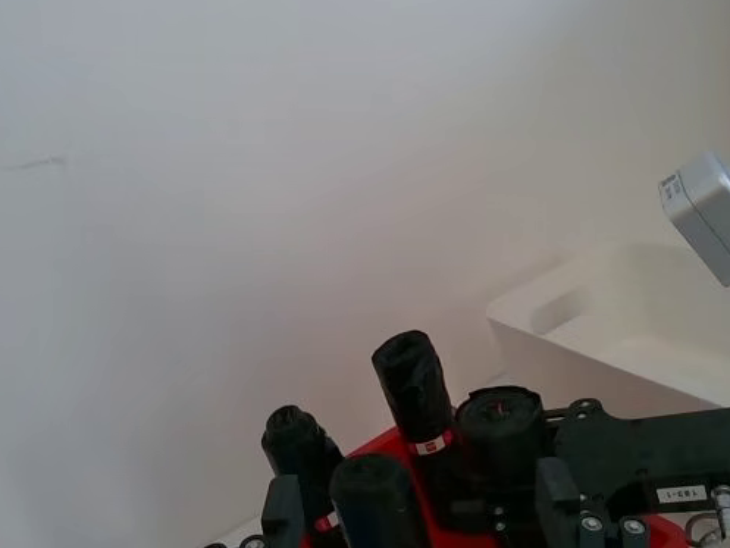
What's the depth of the point at (x=410, y=66) in this frame? Roughly is fine. Write numbers in words.
Answer: twenty-one inches
Compute the depth of the point at (x=410, y=187) in camera coordinates. Roughly is fine. Write numbers in words.
Answer: twenty-two inches
Is the point at (x=270, y=50) less than 40 inches away from where the picture was taken? Answer yes or no.
Answer: yes
what depth is the point at (x=207, y=90) at
Roughly is fine. Write numbers in words.
Answer: nineteen inches
please estimate depth for the point at (x=3, y=513)
Roughly is fine. Write numbers in words.
Answer: eighteen inches
Estimate the distance that separates the point at (x=410, y=66) and the point at (x=410, y=187). Roughly is fine. Write numbers in words.
Answer: four inches
Judging from the image, how far is the point at (x=461, y=489) from the point at (x=207, y=90)? Roughly is fine. Write numbers in words.
Answer: fourteen inches
Determine the distance from the point at (x=3, y=513) to the point at (x=270, y=50). Roughly is fine. Write numbers in words.
Answer: seventeen inches
